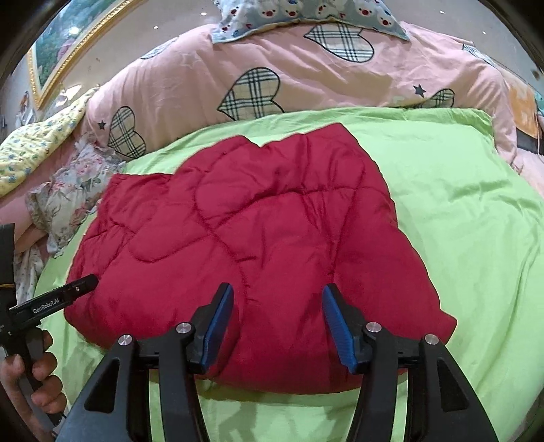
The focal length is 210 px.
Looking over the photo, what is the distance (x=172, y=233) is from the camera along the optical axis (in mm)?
182

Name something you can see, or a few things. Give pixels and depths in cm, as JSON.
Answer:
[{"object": "jacket", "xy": [245, 245], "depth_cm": 15.8}]

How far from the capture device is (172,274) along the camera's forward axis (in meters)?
0.152

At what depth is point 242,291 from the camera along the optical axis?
135 mm

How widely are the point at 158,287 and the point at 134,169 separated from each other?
583mm

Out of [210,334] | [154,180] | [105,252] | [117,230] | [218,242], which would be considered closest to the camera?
[210,334]

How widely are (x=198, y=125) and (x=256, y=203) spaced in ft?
1.548

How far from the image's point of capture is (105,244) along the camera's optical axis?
0.213 meters

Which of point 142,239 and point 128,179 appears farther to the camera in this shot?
point 128,179

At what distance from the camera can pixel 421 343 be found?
5.9cm

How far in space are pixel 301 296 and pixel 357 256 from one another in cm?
4.6

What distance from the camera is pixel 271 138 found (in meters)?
0.467

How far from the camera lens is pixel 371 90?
415 millimetres

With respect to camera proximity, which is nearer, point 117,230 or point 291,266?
point 291,266

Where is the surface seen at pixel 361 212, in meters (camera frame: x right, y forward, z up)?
(0.065, 0.148, 0.015)

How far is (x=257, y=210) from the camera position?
181mm

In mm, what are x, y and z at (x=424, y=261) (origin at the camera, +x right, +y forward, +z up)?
(158, 182, -30)

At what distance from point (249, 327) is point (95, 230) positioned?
304 millimetres
